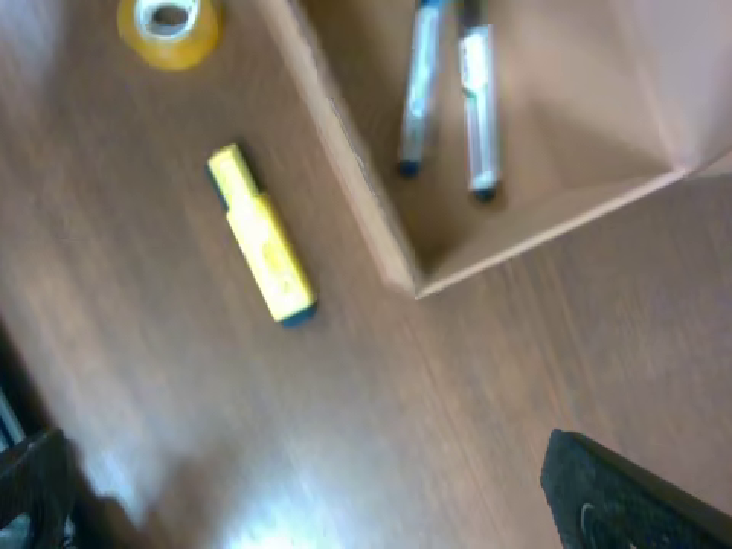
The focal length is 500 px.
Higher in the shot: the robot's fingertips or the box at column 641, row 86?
The box at column 641, row 86.
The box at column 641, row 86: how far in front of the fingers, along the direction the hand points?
~17.6 cm.
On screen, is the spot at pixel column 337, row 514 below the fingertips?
Yep.
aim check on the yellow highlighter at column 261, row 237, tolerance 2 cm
Nope.
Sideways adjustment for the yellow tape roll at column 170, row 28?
9.0 cm left.
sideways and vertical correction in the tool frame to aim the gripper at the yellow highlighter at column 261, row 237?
3.3 cm left; 3.6 cm down.
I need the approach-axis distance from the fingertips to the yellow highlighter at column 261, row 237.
~21.6 cm.
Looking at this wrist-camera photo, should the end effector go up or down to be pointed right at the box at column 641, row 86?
Up.
